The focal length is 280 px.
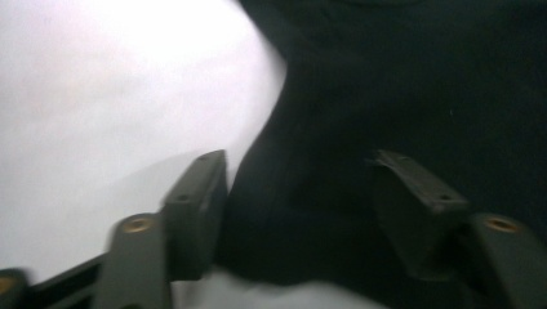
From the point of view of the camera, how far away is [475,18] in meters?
0.189

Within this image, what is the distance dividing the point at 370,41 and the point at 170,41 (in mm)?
113

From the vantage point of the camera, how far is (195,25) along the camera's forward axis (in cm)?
14.3

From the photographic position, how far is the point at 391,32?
17.3 cm

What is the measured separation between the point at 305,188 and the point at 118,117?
0.267ft

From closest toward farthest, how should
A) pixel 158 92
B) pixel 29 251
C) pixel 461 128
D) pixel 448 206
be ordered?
pixel 448 206, pixel 29 251, pixel 158 92, pixel 461 128

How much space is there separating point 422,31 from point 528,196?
11.2 centimetres

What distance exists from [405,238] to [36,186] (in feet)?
0.407

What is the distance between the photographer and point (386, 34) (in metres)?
0.171

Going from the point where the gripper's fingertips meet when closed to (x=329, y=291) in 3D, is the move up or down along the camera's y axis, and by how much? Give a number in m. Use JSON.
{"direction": "down", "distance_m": 0.040}

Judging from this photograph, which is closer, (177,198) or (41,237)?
(177,198)

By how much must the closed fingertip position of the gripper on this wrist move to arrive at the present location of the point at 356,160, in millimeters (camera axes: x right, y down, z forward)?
(26, -5, 6)

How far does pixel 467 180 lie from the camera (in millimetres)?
139

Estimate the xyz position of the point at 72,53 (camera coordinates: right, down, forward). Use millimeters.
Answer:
(-89, -45, 123)

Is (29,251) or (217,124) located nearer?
(29,251)

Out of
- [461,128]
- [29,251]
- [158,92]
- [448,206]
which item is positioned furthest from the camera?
[461,128]

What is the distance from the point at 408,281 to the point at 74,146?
0.441 ft

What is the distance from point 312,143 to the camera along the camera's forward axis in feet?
0.377

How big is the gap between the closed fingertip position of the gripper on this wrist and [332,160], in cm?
1.5

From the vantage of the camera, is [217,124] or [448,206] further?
[217,124]

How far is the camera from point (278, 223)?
9.6 cm

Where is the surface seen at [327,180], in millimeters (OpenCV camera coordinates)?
(21, 10, 109)

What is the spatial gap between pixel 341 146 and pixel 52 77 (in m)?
0.125

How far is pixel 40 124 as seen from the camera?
10.7cm

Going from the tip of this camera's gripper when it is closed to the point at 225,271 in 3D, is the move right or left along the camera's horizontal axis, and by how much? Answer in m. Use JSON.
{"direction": "left", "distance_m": 0.026}

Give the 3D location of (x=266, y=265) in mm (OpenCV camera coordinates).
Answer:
(-3, 37, 93)

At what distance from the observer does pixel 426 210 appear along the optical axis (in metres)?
0.071
